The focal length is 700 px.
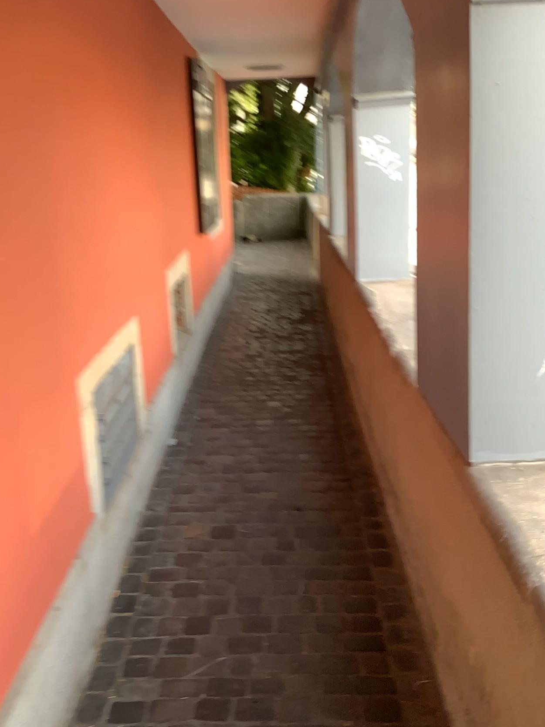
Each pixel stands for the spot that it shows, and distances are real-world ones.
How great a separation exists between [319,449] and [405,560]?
1.24 m

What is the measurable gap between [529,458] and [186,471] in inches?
77.2

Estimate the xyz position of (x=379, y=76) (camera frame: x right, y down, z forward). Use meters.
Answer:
(0.51, -1.36, 3.29)

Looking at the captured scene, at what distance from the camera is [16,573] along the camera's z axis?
1.59m

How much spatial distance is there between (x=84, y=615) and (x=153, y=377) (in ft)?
5.30

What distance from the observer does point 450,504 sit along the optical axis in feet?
5.25

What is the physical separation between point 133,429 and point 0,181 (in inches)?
65.4

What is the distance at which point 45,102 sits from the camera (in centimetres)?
188

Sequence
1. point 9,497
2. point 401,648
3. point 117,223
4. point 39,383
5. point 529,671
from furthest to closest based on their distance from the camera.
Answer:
1. point 117,223
2. point 401,648
3. point 39,383
4. point 9,497
5. point 529,671

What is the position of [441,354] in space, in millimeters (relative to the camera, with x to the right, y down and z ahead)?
(400, -22, 1665)

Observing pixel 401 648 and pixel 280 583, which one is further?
pixel 280 583

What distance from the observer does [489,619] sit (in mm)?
1318

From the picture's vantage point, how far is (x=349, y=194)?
3767 mm

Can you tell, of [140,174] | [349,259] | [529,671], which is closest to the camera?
[529,671]

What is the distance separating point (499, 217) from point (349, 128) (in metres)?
2.51

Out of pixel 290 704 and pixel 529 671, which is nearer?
pixel 529 671

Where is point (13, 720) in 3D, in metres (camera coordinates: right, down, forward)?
(-0.56, 0.77, 1.51)

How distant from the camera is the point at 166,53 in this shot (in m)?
4.24

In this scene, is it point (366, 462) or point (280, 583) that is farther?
point (366, 462)

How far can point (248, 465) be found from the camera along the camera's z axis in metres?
3.26

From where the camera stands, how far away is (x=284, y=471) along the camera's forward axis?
10.5ft

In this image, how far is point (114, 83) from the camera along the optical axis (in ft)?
8.98

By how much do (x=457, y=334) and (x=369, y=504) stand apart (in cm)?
152
